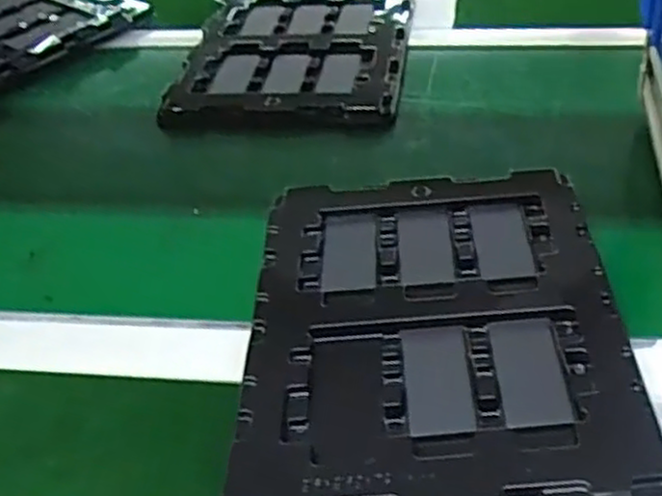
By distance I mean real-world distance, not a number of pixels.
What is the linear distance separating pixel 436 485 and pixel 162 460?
15.5cm

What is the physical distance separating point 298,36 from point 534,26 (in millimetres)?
247

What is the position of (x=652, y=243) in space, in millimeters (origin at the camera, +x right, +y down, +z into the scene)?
(245, -4, 557)

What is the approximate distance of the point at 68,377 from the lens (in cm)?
45.7

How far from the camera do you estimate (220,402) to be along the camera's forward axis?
435mm

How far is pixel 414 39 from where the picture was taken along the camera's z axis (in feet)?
2.562

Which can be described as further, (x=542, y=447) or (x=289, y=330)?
(x=289, y=330)

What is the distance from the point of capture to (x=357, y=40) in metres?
0.775

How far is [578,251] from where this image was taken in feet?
1.571

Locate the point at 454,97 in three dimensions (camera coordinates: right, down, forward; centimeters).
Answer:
(11.5, -14.0, 70.2)

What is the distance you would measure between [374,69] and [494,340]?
0.372 meters

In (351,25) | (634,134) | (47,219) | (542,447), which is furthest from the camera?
(351,25)

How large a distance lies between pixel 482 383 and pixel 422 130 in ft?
1.014

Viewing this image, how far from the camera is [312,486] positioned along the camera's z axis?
0.371m

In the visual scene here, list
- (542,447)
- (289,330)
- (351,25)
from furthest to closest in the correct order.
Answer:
(351,25) → (289,330) → (542,447)

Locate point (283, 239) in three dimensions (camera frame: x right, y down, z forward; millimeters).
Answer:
(-32, -6, 533)

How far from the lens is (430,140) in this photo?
656mm

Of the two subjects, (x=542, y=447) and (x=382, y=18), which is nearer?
(x=542, y=447)

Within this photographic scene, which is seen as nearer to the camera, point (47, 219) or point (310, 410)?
point (310, 410)

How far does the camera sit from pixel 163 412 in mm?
439

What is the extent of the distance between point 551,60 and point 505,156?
0.180m

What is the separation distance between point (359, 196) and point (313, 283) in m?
0.092

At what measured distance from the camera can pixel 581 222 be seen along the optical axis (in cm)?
50.5
